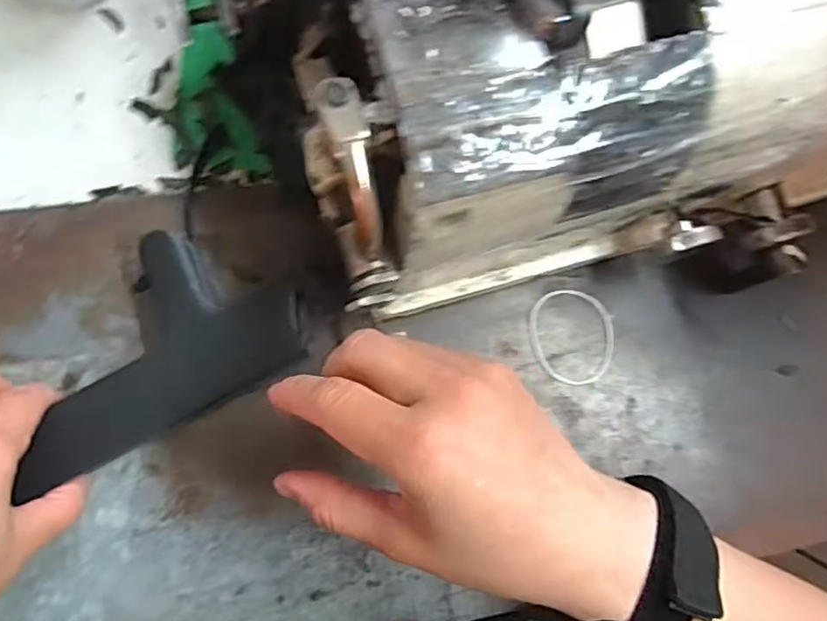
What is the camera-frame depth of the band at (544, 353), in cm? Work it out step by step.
Edge pixels: (570, 288), (570, 387)
Real size across the line of sight ~ 5.6 cm
Apparent size = 387 - 288 = 99 px
Focal length ~ 660 px
Depth = focal length * real size / apparent size = 660 * 5.6 / 99 = 37.3 cm
